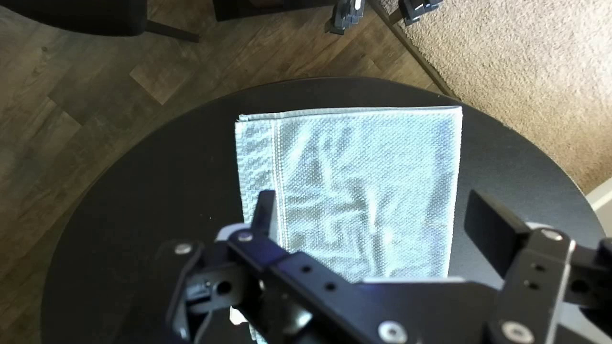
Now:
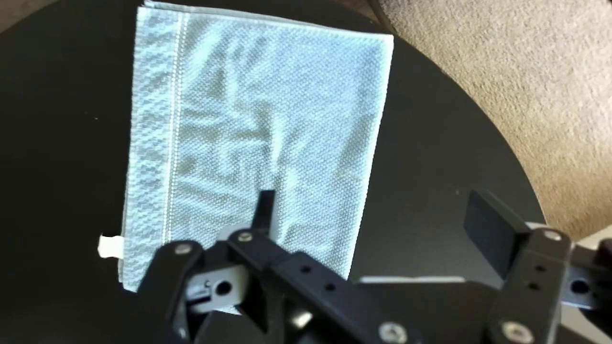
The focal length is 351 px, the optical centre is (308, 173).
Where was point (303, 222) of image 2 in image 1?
[402, 266]
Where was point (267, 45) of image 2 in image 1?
[353, 132]
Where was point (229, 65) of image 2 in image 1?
[322, 155]
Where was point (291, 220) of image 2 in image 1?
[391, 266]
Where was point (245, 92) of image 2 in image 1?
[339, 174]
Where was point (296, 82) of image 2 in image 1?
[381, 158]
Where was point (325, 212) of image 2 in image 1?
[419, 255]
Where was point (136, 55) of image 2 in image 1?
[240, 162]
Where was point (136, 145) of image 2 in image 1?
hidden
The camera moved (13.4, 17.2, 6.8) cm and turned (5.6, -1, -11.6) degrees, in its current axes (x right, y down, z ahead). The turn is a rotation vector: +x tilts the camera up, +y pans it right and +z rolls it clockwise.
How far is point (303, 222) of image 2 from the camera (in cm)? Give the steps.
In image 1: (402, 266)
Lens distortion: small
Without the rotation = (402, 266) rotated by (-5.6, 1, 11.6) degrees = (387, 323)
Parallax in y = 323 - 222 = 101 px
Pixels from centre = 323 - 173 = 150 px
Depth = (focal length · move down - pixels from centre · move ahead) / parallax = (351 · 17.2 - 150 · 6.8) / 101 = (6037.2 - 1020) / 101 = 5017.2 / 101 = 49.7 cm
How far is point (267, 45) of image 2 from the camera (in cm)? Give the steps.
In image 1: (353, 132)
Lens distortion: small
Without the rotation = (353, 132) rotated by (-5.6, 1, 11.6) degrees = (363, 177)
Parallax in y = 177 - 45 = 132 px
Pixels from centre = 177 - 173 = 4 px
Depth = (focal length · move down - pixels from centre · move ahead) / parallax = (351 · 17.2 - 4 · 6.8) / 132 = (6037.2 - 27.2) / 132 = 6010 / 132 = 45.5 cm
